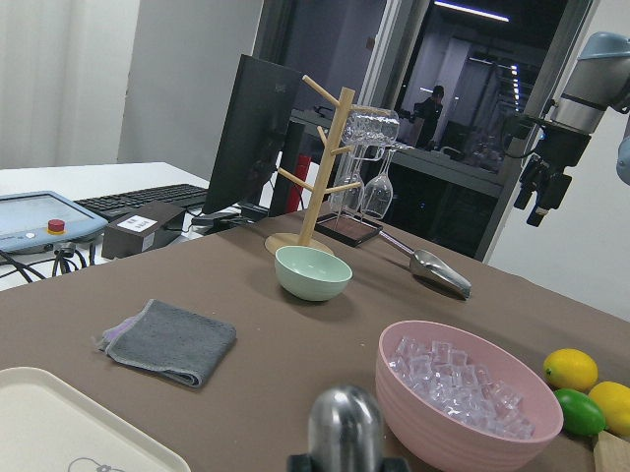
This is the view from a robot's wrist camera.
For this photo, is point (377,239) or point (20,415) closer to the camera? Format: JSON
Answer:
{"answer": "point (20,415)"}
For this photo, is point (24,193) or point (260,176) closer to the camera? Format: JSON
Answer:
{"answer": "point (24,193)"}
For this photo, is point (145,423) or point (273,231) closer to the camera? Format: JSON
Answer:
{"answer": "point (145,423)"}
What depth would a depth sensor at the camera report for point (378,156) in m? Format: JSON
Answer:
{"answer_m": 0.963}
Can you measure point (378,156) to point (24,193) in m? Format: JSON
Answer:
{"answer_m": 0.792}
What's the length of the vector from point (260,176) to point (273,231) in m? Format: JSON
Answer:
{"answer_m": 0.235}
